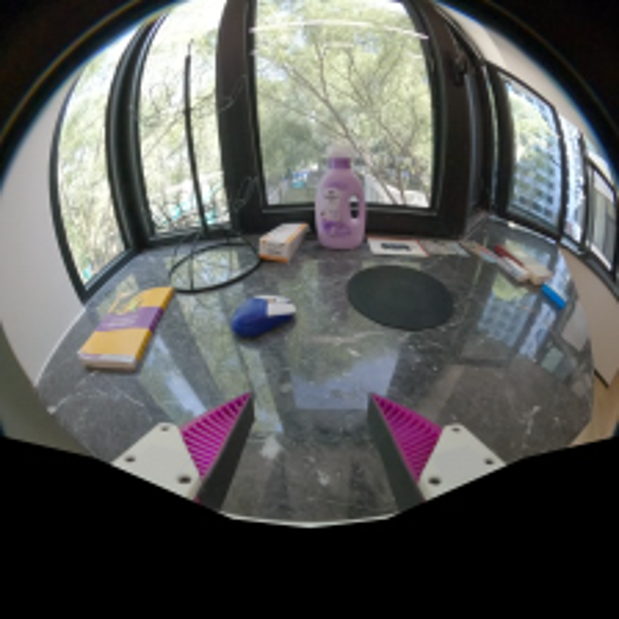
[request] Let me know the depth of the spot at pixel (449, 192). Measure in metres. Answer in JSON.
[reply] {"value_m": 0.576}
[request] depth from camera for the spot at pixel (178, 468)
Measure in metres. Answer in JSON.
[reply] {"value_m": 0.065}
[request] Which is farther out, the spot at pixel (142, 454) or the spot at pixel (286, 197)? Answer in JSON.
[reply] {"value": "spot at pixel (286, 197)"}
[request] How much distance separates the camera from the spot at pixel (297, 473)? Measure in metres. Answer in JSON.
[reply] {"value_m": 0.202}
